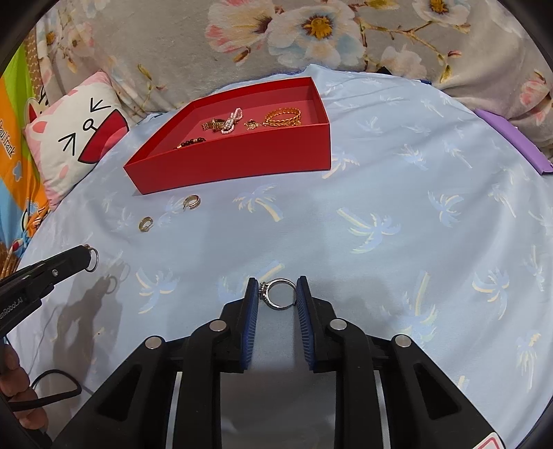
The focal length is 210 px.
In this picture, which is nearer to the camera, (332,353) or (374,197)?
(332,353)

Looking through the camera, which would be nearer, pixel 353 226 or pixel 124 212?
pixel 353 226

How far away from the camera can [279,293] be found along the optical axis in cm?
12.9

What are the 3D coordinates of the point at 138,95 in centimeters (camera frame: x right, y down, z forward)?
(-43.7, -42.9, 46.4)

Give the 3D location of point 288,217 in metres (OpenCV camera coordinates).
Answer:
(0.009, -0.012, 0.170)

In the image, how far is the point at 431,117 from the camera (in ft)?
0.851

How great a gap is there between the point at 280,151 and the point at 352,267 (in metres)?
0.122

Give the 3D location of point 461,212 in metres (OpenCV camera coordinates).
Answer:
(0.165, -0.018, 0.139)

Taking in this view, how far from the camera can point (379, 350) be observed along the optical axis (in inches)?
2.51

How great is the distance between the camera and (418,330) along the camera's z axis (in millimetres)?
94

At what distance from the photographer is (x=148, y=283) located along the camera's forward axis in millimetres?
149

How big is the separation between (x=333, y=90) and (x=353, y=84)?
47 millimetres

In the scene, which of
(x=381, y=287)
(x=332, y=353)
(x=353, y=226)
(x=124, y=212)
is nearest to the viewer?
(x=332, y=353)

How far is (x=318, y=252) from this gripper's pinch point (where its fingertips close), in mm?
38

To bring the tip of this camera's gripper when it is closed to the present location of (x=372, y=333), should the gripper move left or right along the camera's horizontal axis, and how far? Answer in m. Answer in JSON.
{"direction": "right", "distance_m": 0.052}

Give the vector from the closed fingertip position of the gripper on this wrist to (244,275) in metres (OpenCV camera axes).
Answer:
(-0.024, -0.007, 0.013)

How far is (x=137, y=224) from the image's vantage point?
203 millimetres

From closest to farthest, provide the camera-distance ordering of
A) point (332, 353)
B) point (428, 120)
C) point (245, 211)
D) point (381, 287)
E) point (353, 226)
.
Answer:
1. point (332, 353)
2. point (381, 287)
3. point (353, 226)
4. point (245, 211)
5. point (428, 120)

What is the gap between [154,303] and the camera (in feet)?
0.447

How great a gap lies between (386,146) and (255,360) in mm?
248

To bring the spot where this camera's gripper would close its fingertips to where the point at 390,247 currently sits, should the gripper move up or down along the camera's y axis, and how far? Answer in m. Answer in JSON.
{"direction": "up", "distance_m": 0.026}

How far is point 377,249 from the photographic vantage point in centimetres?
13.6

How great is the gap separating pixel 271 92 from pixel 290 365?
1.339 ft

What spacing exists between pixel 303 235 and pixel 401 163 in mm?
137

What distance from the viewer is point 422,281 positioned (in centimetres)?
11.3

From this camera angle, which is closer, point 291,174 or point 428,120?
point 291,174

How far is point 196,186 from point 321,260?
0.162m
